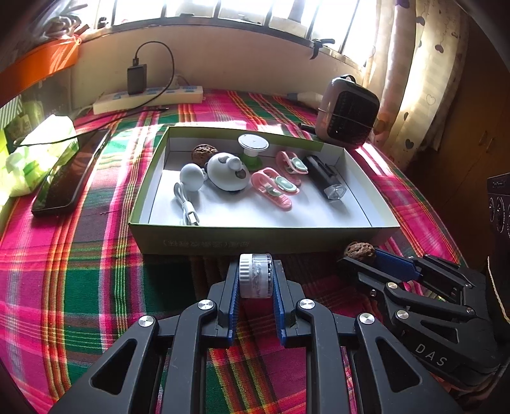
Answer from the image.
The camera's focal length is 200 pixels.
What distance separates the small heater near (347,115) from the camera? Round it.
That's 29 centimeters.
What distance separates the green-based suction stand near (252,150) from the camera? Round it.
That's 20 centimeters.
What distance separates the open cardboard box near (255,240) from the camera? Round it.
That's 13 centimeters.
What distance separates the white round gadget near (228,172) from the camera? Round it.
That's 18 centimeters.
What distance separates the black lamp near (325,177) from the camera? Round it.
That's 22 centimeters.
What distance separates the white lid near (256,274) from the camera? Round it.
That's 10 centimeters.
